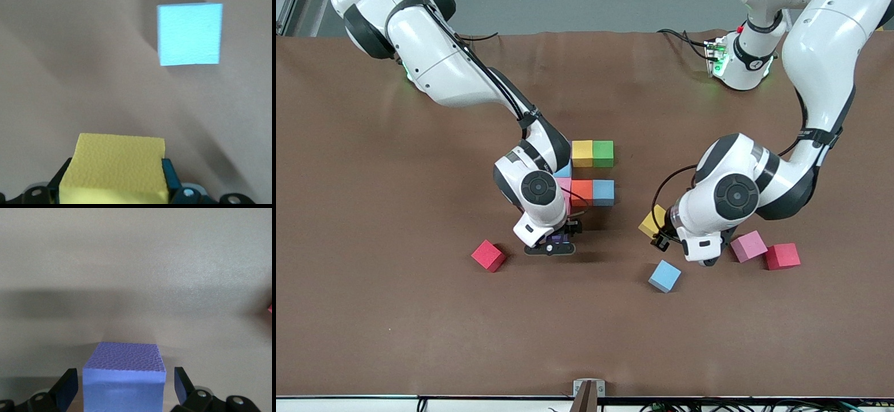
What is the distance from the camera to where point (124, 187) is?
11.9cm

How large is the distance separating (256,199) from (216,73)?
0.733 ft

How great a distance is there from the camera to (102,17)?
29.1 centimetres

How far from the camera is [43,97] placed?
13.26 inches

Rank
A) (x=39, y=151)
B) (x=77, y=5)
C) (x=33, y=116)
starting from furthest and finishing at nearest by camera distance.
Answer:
1. (x=39, y=151)
2. (x=33, y=116)
3. (x=77, y=5)

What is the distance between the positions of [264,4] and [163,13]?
0.449ft

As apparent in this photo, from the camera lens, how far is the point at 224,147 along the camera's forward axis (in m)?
0.357

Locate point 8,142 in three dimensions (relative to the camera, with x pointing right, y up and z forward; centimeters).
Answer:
(-19.4, -6.2, 37.0)

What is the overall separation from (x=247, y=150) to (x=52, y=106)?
0.945 ft

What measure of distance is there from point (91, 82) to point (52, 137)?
109mm

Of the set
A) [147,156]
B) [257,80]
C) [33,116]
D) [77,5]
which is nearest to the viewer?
[147,156]

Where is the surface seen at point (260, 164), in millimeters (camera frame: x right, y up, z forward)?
(185, -92, 366)

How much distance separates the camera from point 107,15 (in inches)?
11.43

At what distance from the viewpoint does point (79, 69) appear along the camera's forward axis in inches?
12.54

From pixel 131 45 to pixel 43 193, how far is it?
22.3cm

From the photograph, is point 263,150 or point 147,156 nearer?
point 147,156

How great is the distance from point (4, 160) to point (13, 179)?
0.039 m

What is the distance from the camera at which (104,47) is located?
1.003ft

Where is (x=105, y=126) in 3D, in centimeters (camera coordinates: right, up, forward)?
(-4.4, -3.4, 35.1)

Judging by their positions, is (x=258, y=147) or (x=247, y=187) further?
(x=247, y=187)

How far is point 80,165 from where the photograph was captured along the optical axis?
133 millimetres

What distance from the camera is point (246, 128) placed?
344 mm

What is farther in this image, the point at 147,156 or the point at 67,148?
the point at 67,148
